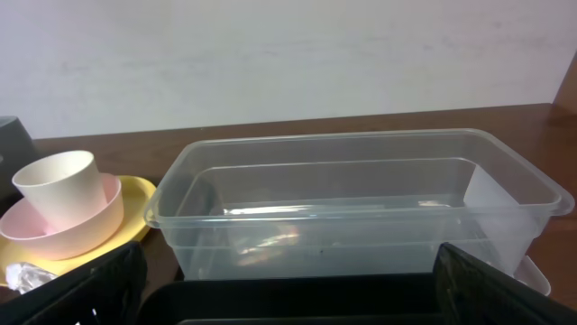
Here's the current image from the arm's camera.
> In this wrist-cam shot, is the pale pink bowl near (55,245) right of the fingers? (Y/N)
N.
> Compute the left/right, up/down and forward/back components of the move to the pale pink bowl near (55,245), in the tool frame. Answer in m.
Left: 0.233 meters, then down: 0.127 meters, then forward: 0.157 meters.
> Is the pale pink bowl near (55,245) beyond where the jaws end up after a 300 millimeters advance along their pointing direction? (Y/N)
N.
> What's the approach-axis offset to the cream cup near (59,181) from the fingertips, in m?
0.182 meters.
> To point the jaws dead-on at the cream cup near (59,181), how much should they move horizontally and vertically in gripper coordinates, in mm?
Left: 228 millimeters, then down: 68 millimeters.
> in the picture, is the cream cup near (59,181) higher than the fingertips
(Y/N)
Y.
